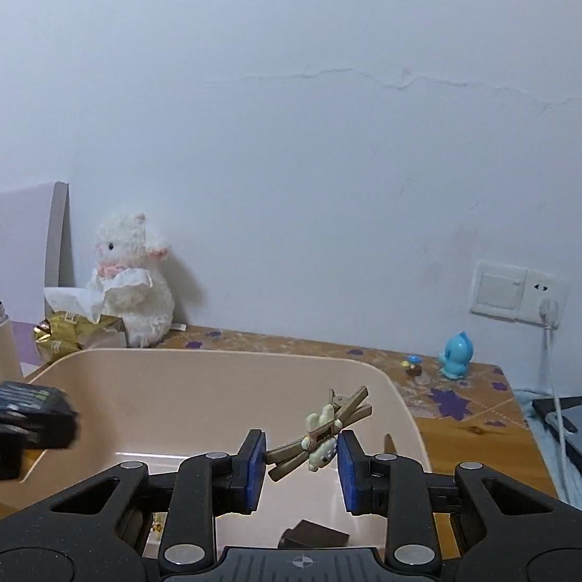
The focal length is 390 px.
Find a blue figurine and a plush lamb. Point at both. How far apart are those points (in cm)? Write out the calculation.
Blue figurine: pixel (456, 355), depth ≈ 55.5 cm
Plush lamb: pixel (129, 277), depth ≈ 56.7 cm
Difference across the image ≈ 52.0 cm
Depth difference = 56.7 - 55.5 = 1.2 cm
Total distance = sqrt(difference across the image^2 + depth difference^2) = sqrt(52.0^2 + 1.2^2) = 52.0 cm
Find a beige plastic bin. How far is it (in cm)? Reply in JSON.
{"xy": [158, 407], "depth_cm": 35.4}
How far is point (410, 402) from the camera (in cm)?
50.4
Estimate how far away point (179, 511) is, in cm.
7.1
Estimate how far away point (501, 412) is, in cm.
48.6
